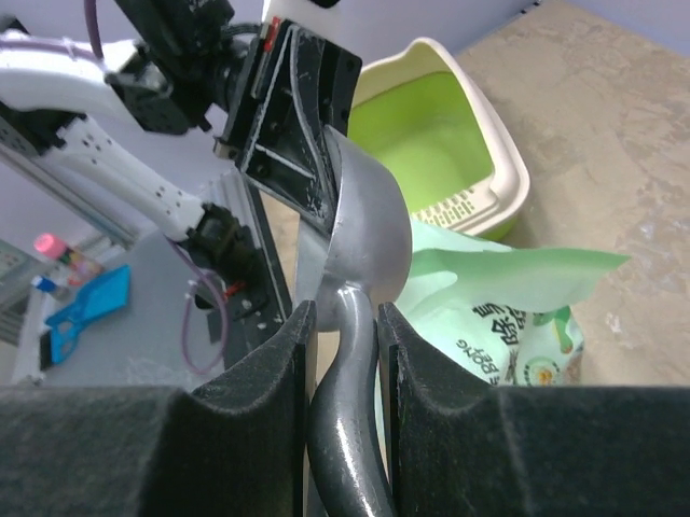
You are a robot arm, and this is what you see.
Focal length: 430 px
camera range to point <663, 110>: 591 millimetres
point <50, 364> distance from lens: 813 millimetres
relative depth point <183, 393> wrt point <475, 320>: -273 millimetres
